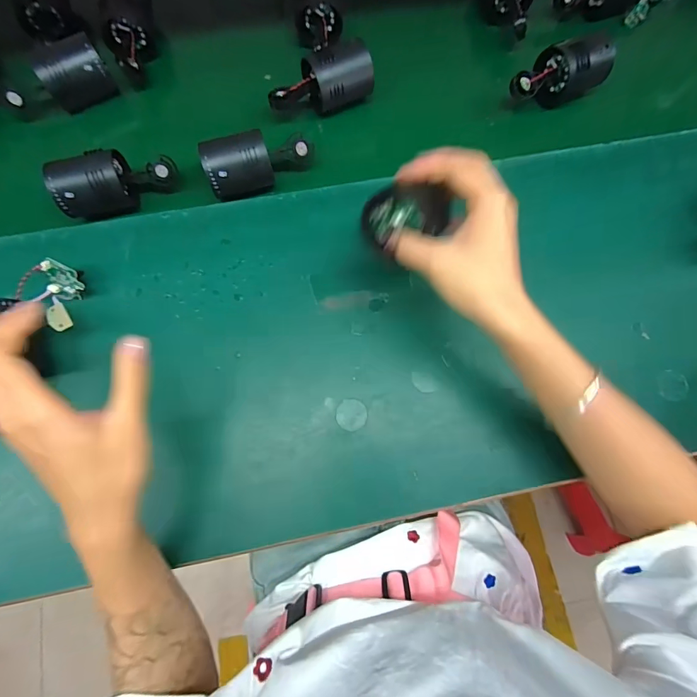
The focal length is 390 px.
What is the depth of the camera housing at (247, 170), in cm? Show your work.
Endpoints: (204, 173), (311, 148)
True size ≈ 11.8 cm
Apparent size = sqrt((311 - 204)^2 + (173 - 148)^2) = 110 px
Distance = focal length * true size / apparent size = 390 * 11.8 / 110 = 41.8 cm
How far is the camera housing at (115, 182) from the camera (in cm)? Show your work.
Endpoints: (49, 195), (176, 167)
True size ≈ 13.3 cm
Apparent size = sqrt((176 - 49)^2 + (195 - 167)^2) = 130 px
Distance = focal length * true size / apparent size = 390 * 13.3 / 130 = 39.9 cm
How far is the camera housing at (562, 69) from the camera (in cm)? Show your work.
Endpoints: (515, 100), (606, 40)
True size ≈ 12.5 cm
Apparent size = sqrt((606 - 515)^2 + (100 - 40)^2) = 109 px
Distance = focal length * true size / apparent size = 390 * 12.5 / 109 = 44.7 cm
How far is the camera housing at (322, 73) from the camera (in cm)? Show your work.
Endpoints: (269, 103), (373, 62)
True size ≈ 12.3 cm
Apparent size = sqrt((373 - 269)^2 + (103 - 62)^2) = 112 px
Distance = focal length * true size / apparent size = 390 * 12.3 / 112 = 42.8 cm
